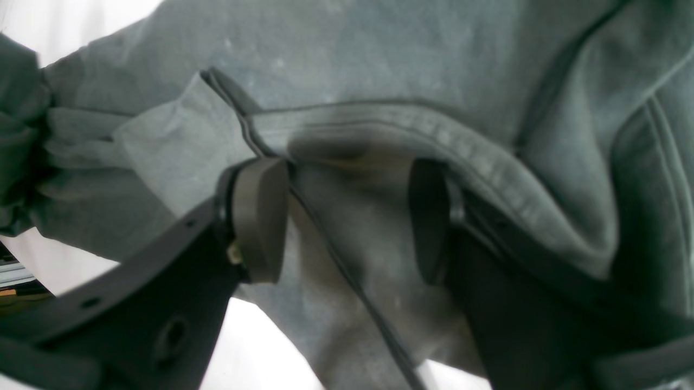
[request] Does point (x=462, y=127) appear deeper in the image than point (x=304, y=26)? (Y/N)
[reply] N
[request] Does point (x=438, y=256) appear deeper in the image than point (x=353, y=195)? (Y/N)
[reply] N
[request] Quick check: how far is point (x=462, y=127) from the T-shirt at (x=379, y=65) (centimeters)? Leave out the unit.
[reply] 4.5
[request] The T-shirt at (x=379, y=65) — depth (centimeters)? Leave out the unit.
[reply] 11.8
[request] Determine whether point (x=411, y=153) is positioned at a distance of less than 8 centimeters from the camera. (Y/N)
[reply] N
